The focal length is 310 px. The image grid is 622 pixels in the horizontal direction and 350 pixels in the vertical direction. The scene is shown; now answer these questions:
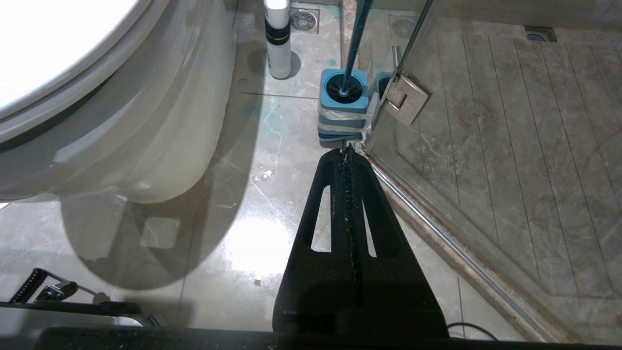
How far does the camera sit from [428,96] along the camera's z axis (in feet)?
1.560

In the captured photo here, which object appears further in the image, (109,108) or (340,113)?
(340,113)

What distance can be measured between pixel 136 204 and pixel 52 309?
297 millimetres

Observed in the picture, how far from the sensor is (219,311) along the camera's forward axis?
647mm

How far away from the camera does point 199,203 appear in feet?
2.386

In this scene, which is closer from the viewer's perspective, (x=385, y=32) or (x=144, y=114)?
(x=144, y=114)

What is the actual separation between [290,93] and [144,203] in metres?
0.454

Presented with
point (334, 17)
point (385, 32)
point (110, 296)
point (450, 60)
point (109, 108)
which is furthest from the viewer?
point (334, 17)

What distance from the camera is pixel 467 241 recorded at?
66.9 cm

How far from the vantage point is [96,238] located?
0.679 meters

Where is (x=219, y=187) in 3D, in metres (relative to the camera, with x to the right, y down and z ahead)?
(-0.220, 0.023, 0.746)

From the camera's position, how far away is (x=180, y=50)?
44.2cm

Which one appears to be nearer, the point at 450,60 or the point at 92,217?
the point at 450,60

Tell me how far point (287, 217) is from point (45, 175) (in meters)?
0.469

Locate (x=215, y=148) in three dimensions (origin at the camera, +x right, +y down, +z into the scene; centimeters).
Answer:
(-24.6, -7.2, 79.1)

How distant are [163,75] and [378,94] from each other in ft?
1.191

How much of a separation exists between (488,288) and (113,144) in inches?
28.10

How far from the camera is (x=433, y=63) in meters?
0.434

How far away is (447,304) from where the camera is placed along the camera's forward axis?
0.679 meters

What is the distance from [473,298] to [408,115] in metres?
0.440

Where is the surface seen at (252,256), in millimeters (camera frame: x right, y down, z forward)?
(-133, 171, 695)

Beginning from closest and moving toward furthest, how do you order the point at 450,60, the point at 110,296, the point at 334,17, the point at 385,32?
the point at 450,60 → the point at 385,32 → the point at 110,296 → the point at 334,17

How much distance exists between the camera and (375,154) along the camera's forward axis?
0.702 m
